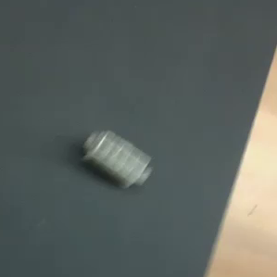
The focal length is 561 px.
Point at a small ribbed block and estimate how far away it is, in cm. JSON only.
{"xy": [118, 158], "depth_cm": 24.2}
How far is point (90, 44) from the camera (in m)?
0.260
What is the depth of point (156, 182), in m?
0.268
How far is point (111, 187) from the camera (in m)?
0.264
